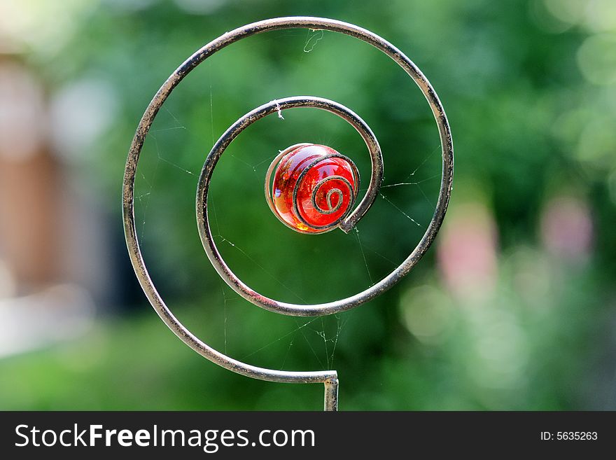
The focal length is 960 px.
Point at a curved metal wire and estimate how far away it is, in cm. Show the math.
Position in the image: (346, 227)
Opposite edges: (218, 364), (346, 25)
Size in the image = sqrt((346 - 218)**2 + (364 - 25)**2) = 362 px
Real size ~ 10.2 cm
Depth = focal length * real size / size in the image = 960 * 10.2 / 362 = 27.0 cm
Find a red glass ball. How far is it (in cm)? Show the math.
Position in the image: (312, 187)
Opposite edges: (270, 199), (358, 175)
Size in the image = sqrt((358 - 270)**2 + (199 - 175)**2) = 91 px
Real size ~ 2.6 cm
Depth = focal length * real size / size in the image = 960 * 2.6 / 91 = 27.4 cm
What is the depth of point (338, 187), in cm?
27.5
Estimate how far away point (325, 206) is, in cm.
27.4
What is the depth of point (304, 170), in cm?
26.9
